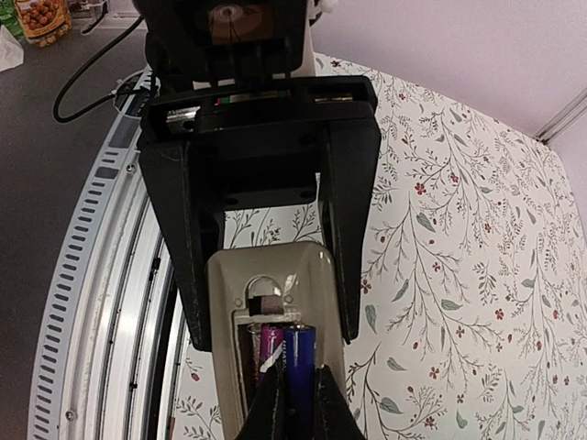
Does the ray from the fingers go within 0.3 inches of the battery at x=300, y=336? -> no
